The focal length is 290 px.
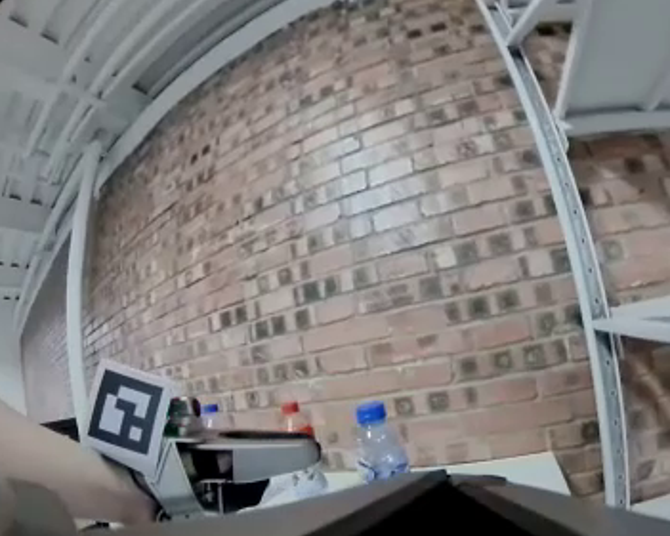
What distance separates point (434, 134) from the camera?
0.666 m

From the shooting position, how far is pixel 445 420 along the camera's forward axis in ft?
1.692

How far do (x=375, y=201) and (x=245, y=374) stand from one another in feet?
1.972

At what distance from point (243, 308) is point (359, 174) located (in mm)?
494

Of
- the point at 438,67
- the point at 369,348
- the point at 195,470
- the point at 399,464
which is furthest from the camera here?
the point at 438,67

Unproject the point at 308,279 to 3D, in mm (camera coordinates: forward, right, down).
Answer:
(769, -68, 28)

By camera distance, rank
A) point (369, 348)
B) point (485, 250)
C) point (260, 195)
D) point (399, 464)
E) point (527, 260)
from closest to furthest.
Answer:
point (399, 464)
point (527, 260)
point (485, 250)
point (369, 348)
point (260, 195)

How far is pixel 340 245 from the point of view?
2.413 feet

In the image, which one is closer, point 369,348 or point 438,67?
point 369,348

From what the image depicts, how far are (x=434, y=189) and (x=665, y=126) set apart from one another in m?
0.572

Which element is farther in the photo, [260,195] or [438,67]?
[260,195]

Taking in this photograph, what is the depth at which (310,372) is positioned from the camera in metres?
0.718

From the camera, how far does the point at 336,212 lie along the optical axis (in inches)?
30.00

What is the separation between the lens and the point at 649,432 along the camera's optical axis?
10.80 inches

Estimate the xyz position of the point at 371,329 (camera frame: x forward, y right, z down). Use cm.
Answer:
(64.8, 7.8, 13.7)

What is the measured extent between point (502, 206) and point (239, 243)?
0.750 m

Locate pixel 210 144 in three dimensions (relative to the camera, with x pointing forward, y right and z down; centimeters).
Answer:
(117.1, -50.1, -48.4)

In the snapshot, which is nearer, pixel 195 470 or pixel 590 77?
pixel 195 470

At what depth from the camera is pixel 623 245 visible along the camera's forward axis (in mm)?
392

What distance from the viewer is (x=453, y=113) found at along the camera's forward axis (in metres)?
0.653

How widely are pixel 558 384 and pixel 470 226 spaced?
15.14 inches

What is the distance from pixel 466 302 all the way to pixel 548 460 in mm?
367

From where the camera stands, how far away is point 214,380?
35.98 inches
